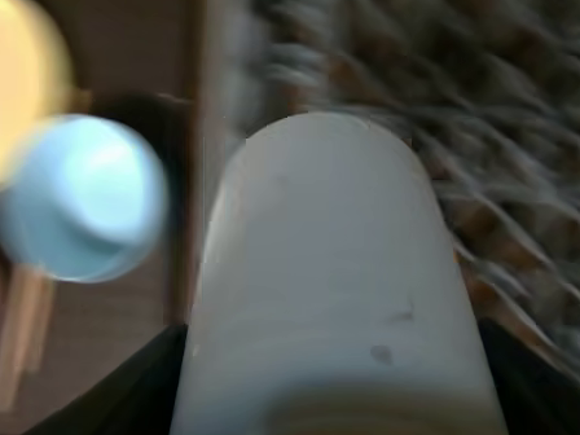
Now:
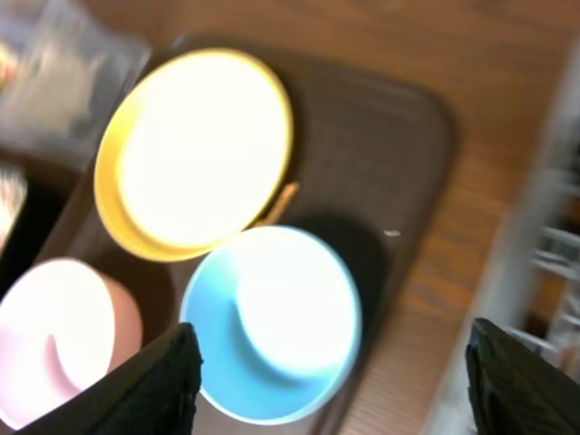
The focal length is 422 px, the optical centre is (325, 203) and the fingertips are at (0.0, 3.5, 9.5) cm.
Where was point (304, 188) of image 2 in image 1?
[95, 91]
